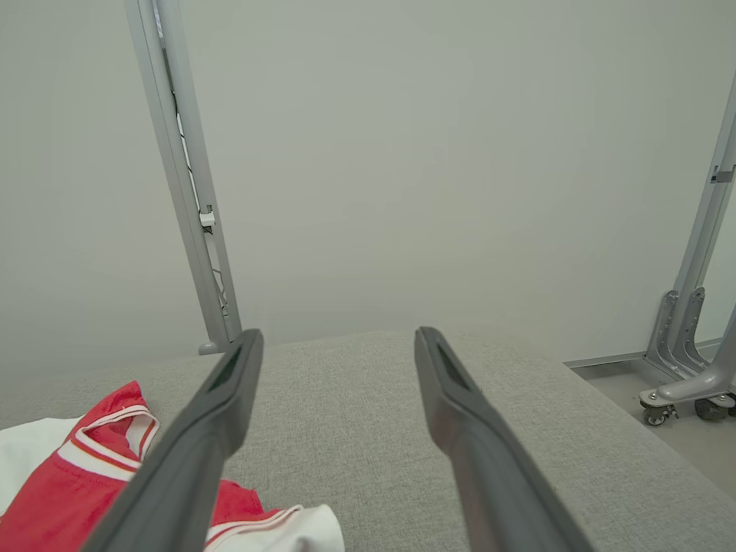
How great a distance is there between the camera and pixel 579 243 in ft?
2.62

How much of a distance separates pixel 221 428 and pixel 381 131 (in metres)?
0.64

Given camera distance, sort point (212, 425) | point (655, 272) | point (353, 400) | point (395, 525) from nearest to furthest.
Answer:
1. point (212, 425)
2. point (395, 525)
3. point (353, 400)
4. point (655, 272)

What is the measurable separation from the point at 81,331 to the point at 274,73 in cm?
56.6

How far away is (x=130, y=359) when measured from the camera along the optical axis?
0.68m

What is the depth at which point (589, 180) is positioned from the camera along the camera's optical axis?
75.1cm

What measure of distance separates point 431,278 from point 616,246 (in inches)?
15.35

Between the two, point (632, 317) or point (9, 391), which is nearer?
point (9, 391)

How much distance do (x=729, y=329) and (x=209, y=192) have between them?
0.98 meters

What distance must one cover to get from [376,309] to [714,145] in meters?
0.73

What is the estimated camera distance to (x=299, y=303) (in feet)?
2.41

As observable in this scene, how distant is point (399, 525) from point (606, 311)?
0.81 metres

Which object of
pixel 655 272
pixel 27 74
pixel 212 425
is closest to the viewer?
pixel 212 425

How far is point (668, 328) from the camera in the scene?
2.962 ft

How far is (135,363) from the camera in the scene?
2.250 feet

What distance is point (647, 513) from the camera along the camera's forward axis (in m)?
0.24

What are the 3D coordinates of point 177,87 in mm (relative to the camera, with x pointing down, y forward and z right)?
(-296, 562, -297)

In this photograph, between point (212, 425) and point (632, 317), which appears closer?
point (212, 425)

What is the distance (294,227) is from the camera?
0.68m

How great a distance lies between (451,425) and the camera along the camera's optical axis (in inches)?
3.24

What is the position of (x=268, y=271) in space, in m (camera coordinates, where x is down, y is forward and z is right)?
(-0.007, 0.699, -0.187)

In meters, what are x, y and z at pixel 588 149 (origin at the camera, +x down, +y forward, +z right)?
(-0.232, 0.728, 0.403)
